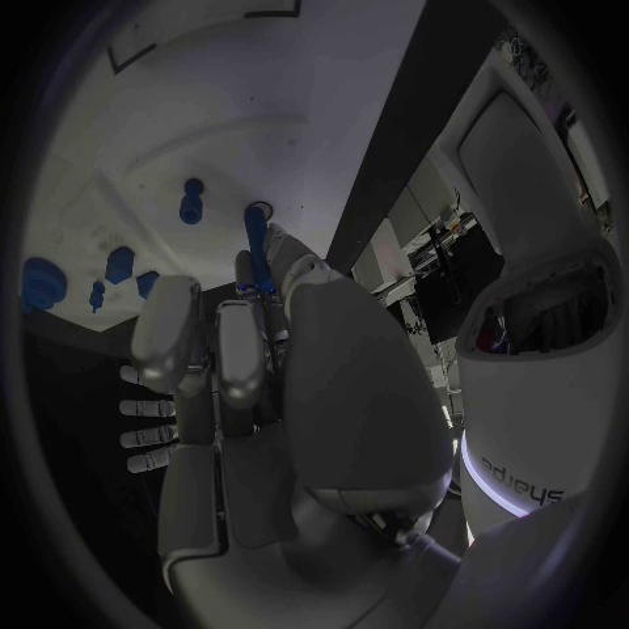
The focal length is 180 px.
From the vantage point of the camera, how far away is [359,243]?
0.238 meters

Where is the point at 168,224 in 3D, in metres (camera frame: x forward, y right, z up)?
(0.099, -0.103, 0.053)

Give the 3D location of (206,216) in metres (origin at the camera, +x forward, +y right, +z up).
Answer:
(0.110, -0.076, 0.057)

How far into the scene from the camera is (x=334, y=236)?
0.674 feet

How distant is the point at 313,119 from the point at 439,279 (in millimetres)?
1104

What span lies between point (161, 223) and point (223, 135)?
7.0cm

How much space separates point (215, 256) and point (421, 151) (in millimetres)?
209

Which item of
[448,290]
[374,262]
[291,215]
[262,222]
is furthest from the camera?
[374,262]

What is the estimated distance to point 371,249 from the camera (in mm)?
1211

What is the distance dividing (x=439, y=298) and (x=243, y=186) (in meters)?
1.116

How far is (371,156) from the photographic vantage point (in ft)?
0.378

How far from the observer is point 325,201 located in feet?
0.485

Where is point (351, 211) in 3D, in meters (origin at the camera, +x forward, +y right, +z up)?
(0.173, 0.045, 0.087)

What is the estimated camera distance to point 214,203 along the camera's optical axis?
0.103 m

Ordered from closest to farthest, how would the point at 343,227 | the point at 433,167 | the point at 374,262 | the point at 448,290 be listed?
1. the point at 343,227
2. the point at 433,167
3. the point at 448,290
4. the point at 374,262

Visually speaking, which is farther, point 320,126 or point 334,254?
point 334,254

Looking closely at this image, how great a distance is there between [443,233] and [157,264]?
3.834 ft

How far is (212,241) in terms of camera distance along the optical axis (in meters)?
0.135

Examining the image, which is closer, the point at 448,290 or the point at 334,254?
the point at 334,254

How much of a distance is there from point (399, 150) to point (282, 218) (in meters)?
0.112

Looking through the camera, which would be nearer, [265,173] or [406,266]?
[265,173]

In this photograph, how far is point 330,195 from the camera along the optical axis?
0.144m

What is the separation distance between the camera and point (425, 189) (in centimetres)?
71.0
